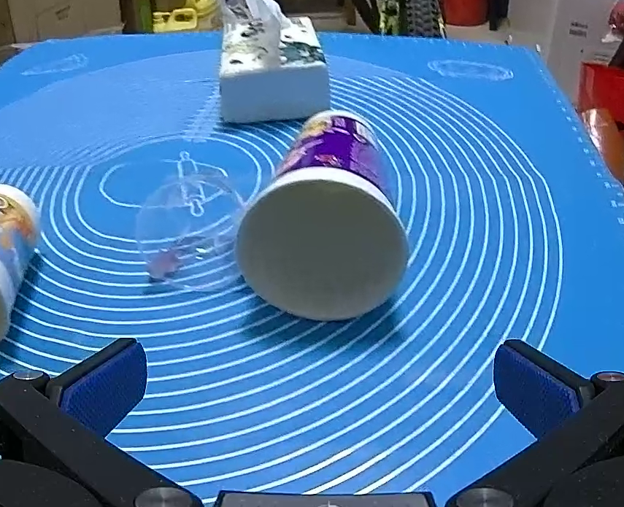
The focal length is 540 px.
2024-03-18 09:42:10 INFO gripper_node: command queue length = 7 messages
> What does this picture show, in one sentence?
A gripper's two fingers reach over a table covered with a line-patterned mat, where a paper cup lies on its side near a clear plastic item and a box of tissues.
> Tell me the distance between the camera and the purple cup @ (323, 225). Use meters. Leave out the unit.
0.247
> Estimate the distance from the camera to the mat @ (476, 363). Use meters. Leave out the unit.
0.253
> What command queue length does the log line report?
The log line reports a command queue length of 7 messages.
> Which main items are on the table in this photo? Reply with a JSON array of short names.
["paper cup lying on its side", "clear plastic cup or lid", "tissue box", "partly visible cup-like container", "patterned mat"]
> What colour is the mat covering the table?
Blue with white lines
